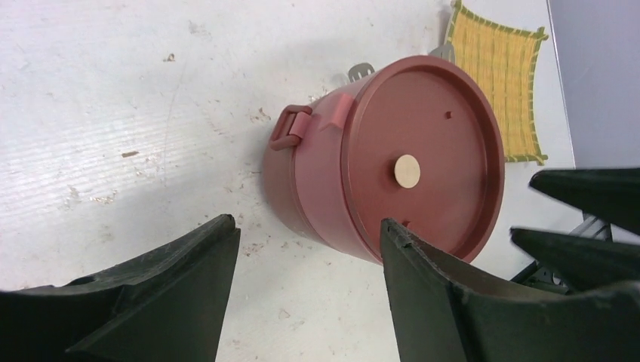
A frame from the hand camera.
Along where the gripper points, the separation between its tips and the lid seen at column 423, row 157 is 70 millimeters.
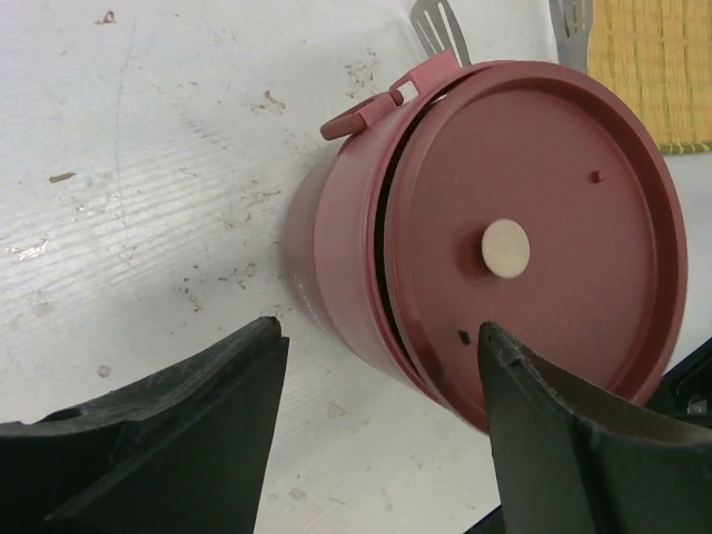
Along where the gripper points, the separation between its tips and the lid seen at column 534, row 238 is 50 millimeters.
